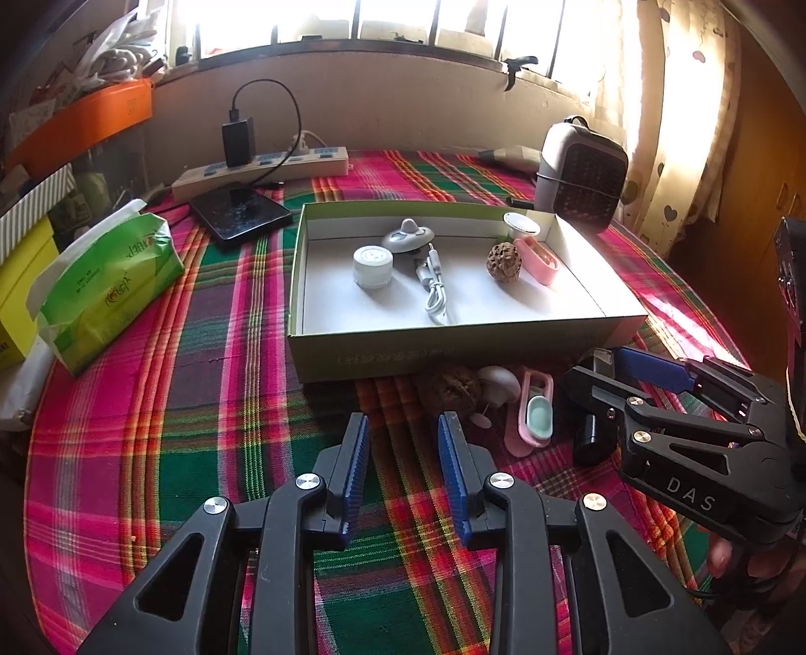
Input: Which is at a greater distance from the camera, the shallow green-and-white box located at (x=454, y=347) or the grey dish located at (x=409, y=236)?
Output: grey dish
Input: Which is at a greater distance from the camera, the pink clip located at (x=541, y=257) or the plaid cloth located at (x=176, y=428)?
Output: pink clip
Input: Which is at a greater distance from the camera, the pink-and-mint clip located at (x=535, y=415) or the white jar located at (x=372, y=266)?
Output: white jar
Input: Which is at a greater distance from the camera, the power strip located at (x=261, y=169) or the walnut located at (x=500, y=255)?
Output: power strip
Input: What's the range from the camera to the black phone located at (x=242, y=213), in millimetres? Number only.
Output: 261
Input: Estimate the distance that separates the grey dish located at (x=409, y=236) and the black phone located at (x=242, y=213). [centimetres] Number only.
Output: 17.7
